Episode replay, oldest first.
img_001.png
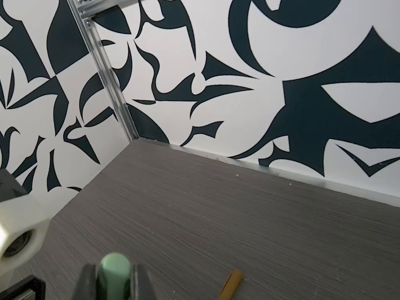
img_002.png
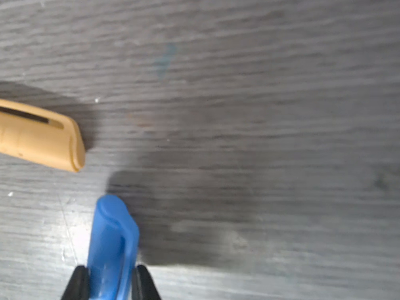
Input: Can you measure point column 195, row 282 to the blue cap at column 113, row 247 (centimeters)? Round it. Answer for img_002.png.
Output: 4 centimeters
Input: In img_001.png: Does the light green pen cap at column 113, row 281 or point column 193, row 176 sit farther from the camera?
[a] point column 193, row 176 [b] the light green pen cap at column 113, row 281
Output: a
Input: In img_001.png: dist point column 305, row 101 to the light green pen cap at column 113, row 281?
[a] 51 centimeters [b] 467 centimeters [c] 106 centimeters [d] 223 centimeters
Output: a
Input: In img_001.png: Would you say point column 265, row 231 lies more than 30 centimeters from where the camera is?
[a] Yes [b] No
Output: a
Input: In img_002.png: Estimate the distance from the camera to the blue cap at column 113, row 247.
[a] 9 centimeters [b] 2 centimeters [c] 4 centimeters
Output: a
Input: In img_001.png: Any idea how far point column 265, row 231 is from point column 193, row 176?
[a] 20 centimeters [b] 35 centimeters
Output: a
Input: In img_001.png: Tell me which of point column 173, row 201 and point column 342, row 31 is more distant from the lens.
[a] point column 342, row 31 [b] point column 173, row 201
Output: b
